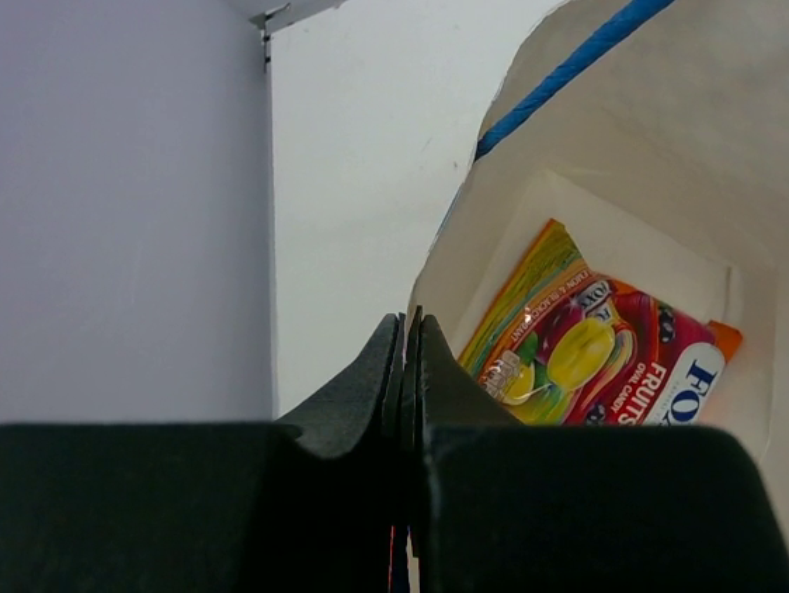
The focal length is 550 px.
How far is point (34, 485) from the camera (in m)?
0.031
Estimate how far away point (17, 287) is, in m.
0.369
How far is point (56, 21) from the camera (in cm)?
43.0
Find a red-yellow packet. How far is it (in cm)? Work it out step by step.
Location: (574, 347)
Edge pixels: (497, 296), (697, 416)
Apparent size = √((697 - 497)² + (416 - 296)²) = 233 px
Actual size ≈ 14.6 cm
Depth = focal length × actual size / apparent size = 550 × 14.6 / 233 = 34.5 cm
